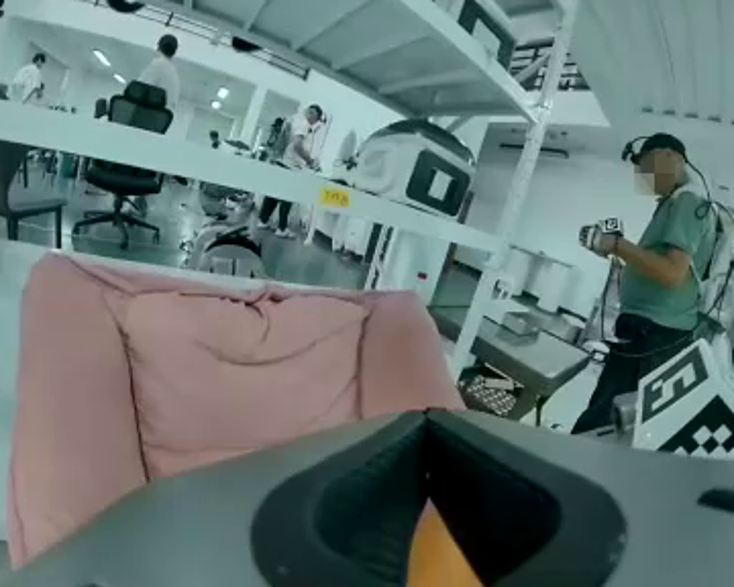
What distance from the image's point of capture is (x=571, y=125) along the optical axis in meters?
2.680

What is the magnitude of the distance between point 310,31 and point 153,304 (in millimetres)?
828

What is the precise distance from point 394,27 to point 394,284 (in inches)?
38.72

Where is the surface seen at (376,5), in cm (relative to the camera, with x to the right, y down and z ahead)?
(-0.4, -61.6, 49.5)

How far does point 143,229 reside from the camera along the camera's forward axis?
2.326 meters

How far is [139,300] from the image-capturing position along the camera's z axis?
0.366 meters

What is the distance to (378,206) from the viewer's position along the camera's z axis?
1.945 feet

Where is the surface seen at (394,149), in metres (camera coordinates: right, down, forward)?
(0.066, -0.382, 0.758)

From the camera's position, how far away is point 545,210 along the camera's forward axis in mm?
3796

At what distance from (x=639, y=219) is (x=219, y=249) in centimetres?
437.8

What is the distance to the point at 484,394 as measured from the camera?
4.429 ft

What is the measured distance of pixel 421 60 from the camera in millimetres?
697

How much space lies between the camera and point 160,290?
0.386 meters

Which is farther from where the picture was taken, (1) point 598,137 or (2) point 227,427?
(1) point 598,137

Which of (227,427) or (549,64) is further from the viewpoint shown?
(549,64)

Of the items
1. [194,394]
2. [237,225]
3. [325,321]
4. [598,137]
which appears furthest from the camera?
[598,137]

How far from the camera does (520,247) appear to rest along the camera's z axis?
13.487 feet

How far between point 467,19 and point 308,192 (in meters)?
0.617

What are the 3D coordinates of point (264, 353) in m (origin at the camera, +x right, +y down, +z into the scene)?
(-0.147, 0.087, 0.440)

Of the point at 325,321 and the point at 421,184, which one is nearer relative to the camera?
the point at 325,321

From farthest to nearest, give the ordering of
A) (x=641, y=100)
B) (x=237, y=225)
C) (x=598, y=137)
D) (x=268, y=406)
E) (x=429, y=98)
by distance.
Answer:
(x=598, y=137), (x=641, y=100), (x=237, y=225), (x=429, y=98), (x=268, y=406)

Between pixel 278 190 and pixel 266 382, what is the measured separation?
0.297 meters

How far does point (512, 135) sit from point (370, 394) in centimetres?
479.0
